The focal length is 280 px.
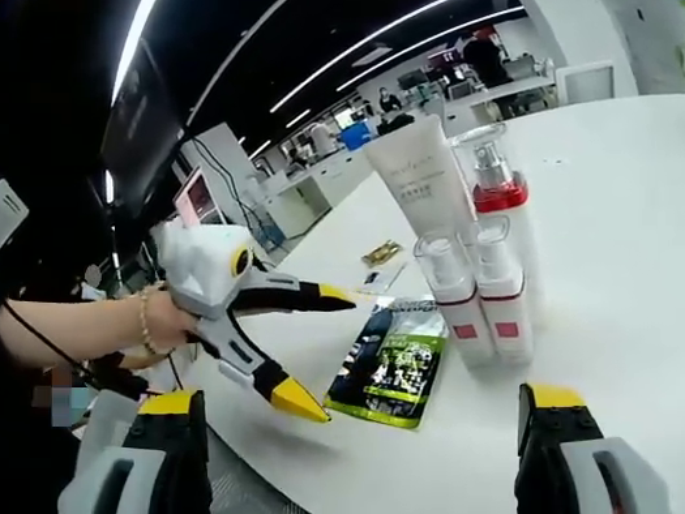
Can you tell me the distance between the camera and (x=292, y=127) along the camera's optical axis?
17.299 feet

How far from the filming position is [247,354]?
0.678 ft

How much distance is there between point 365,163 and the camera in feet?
8.747

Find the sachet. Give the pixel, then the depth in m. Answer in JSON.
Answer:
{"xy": [397, 362], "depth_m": 0.250}

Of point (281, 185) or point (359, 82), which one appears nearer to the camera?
point (281, 185)

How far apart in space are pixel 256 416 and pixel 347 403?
0.453 feet

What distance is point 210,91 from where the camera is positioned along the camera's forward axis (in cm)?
321.8

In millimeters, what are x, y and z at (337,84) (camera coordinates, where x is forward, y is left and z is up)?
(4849, 162, 3538)

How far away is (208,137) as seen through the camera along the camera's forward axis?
388.6 cm

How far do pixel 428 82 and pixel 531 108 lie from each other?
2.344 m

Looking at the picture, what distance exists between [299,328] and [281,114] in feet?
18.530

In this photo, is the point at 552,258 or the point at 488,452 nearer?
the point at 488,452

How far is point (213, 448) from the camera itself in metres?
0.285

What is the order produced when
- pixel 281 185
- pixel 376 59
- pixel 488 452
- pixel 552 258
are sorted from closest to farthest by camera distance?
pixel 488 452 < pixel 552 258 < pixel 281 185 < pixel 376 59

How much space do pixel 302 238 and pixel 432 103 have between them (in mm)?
2526

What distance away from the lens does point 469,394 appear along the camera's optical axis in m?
0.182

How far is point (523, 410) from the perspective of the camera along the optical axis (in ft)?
0.253

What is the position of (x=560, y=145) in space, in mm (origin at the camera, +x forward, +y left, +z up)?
(431, -474, 258)
